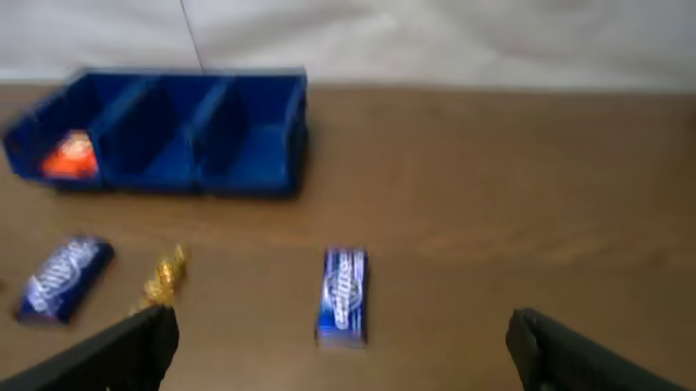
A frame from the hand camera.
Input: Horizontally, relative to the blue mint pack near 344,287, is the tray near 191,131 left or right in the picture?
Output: left
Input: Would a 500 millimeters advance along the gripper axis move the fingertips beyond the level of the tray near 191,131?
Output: yes
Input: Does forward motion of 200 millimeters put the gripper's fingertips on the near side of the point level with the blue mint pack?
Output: no
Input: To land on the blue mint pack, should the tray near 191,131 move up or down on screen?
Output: down
